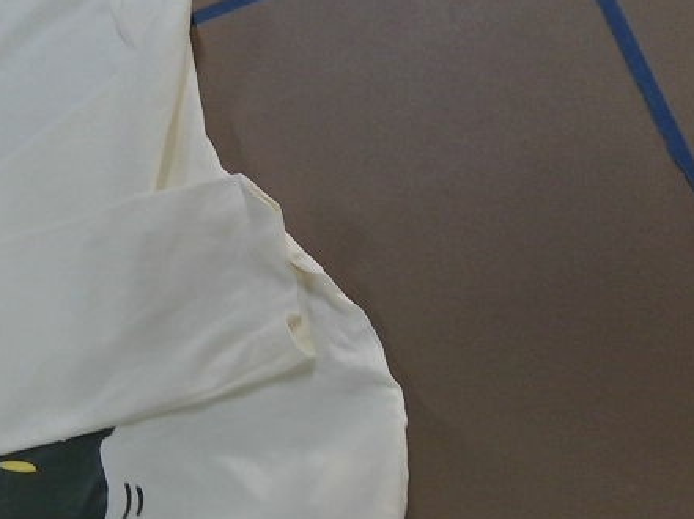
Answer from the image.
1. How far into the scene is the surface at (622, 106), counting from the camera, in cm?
41.1 cm.
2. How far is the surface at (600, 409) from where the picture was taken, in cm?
Somewhere near 36.7 cm.
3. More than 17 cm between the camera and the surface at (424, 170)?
yes
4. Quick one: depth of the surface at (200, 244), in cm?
40.4 cm from the camera.
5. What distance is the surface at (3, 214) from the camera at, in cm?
I'd say 44.2 cm.
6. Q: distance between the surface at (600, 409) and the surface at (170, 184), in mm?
I'd say 267 mm.
